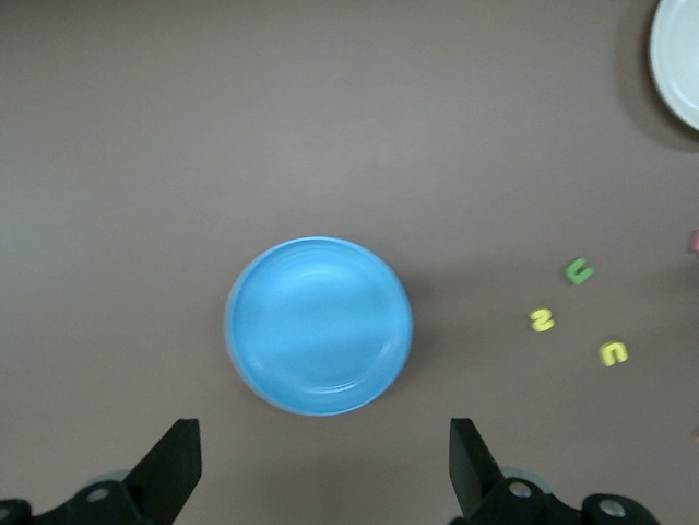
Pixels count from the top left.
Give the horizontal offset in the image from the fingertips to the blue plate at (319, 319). 27 mm to the left.
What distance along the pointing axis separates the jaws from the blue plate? Around 307 mm.
